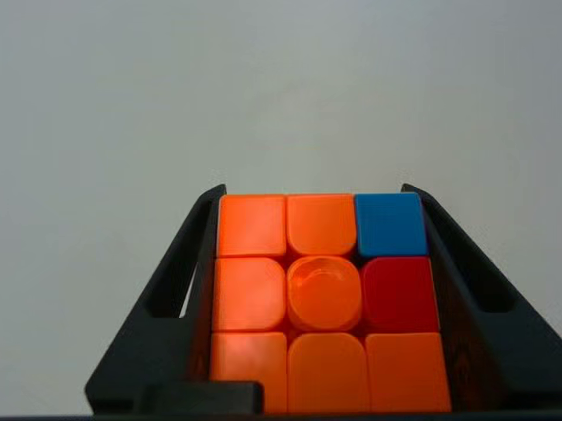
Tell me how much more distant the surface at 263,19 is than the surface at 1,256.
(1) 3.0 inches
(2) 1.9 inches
(2) 1.9 inches

